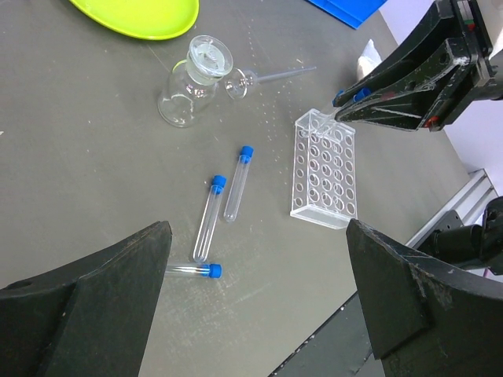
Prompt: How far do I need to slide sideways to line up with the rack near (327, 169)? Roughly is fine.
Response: right: 8 centimeters

